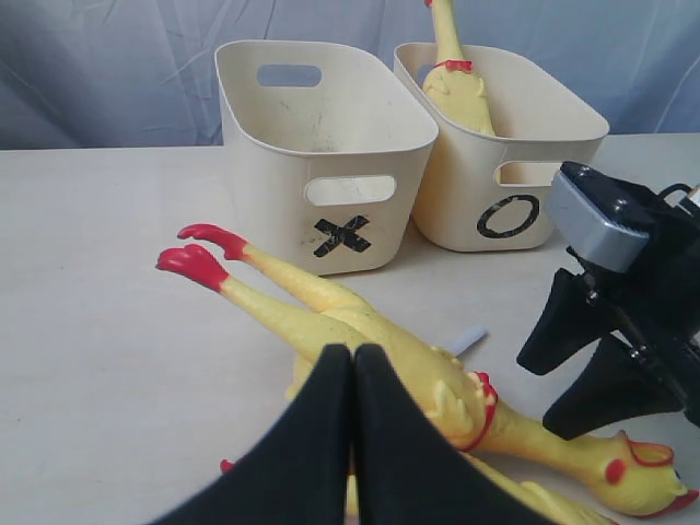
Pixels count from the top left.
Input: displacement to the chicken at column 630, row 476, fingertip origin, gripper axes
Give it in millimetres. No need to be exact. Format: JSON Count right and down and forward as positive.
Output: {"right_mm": 175, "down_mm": 189, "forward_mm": 167}
